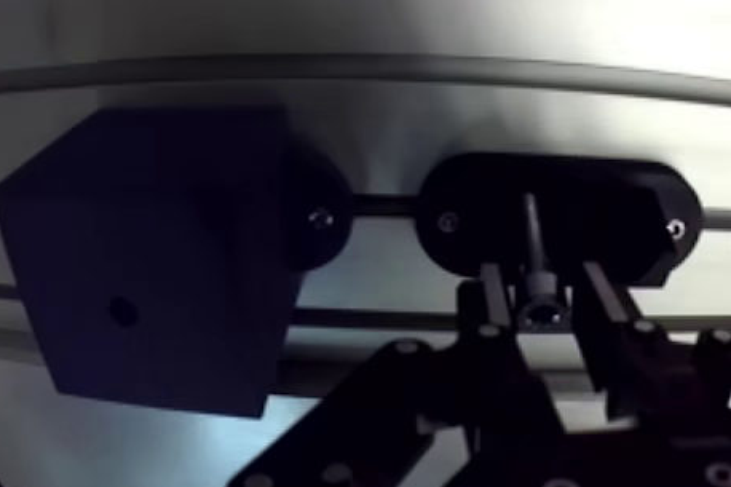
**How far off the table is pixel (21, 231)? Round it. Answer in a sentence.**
It's 0.07 meters up.

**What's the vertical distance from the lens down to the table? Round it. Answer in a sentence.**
The camera is at 0.19 meters.

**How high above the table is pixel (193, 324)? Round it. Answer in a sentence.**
It's 0.07 meters up.

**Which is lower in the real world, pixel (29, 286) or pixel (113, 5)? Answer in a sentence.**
Pixel (113, 5) is lower.

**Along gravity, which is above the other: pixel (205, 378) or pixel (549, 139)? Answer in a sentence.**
Pixel (205, 378) is higher.

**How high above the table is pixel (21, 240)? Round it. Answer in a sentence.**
It's 0.07 meters up.

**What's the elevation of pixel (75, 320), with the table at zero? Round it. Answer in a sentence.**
Its height is 0.07 meters.

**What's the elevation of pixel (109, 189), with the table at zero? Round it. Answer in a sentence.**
Its height is 0.06 meters.

